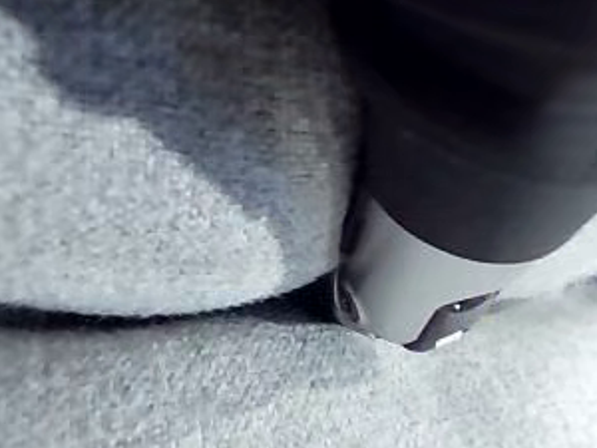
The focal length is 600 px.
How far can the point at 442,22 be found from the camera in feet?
0.198

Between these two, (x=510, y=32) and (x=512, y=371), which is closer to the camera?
(x=510, y=32)

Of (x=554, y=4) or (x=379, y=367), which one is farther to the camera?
(x=379, y=367)

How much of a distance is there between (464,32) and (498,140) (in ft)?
0.042

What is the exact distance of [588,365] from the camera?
0.112 metres

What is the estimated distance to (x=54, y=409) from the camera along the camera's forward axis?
0.076 metres

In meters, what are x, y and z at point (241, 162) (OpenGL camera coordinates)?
(-0.006, 0.007, -0.067)

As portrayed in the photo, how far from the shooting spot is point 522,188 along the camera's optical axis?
0.233 ft

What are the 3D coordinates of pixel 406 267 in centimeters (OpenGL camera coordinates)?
(1.4, -0.5, -7.7)

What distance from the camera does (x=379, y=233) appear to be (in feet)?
0.238

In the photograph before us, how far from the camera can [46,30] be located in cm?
6.7

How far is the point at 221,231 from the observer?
6.9 cm

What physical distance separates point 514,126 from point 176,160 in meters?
0.038

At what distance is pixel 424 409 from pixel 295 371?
2.4 cm

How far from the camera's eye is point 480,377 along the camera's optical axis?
0.104m

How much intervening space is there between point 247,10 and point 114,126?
0.021m

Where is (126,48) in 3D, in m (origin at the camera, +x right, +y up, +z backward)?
(-0.020, 0.021, -0.068)

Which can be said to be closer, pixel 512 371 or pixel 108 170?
pixel 108 170

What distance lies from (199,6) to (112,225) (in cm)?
2.8

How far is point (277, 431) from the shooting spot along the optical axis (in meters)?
0.084

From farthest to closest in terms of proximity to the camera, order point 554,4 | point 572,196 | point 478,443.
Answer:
point 478,443 > point 572,196 > point 554,4

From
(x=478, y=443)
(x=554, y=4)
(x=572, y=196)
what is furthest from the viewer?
(x=478, y=443)

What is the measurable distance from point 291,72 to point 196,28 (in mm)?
12
